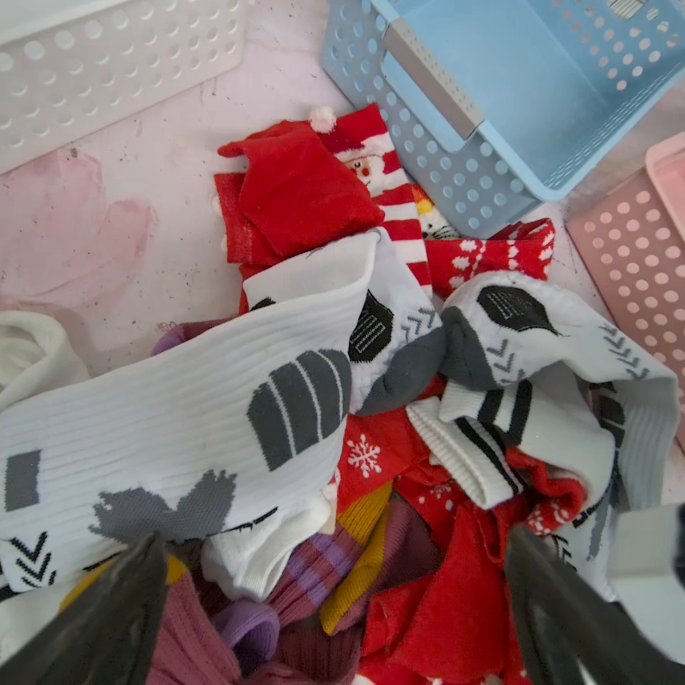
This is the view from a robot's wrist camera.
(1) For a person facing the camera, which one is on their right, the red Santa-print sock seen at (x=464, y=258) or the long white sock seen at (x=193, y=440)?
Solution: the long white sock
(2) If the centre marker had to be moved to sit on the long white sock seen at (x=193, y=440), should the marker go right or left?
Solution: left
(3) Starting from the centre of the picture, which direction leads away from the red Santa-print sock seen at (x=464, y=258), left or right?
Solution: left
